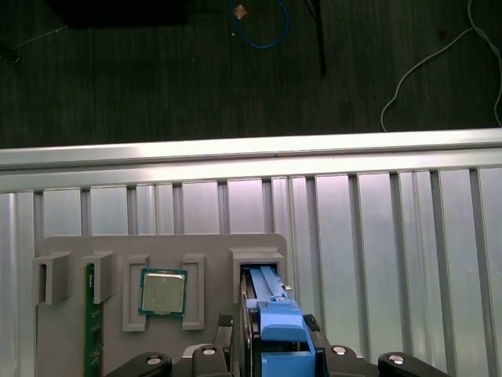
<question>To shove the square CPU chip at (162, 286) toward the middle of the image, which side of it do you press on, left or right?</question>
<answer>left</answer>
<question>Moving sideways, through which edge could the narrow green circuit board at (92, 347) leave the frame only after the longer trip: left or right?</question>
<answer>right</answer>
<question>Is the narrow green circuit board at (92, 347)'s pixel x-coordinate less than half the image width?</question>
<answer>yes</answer>
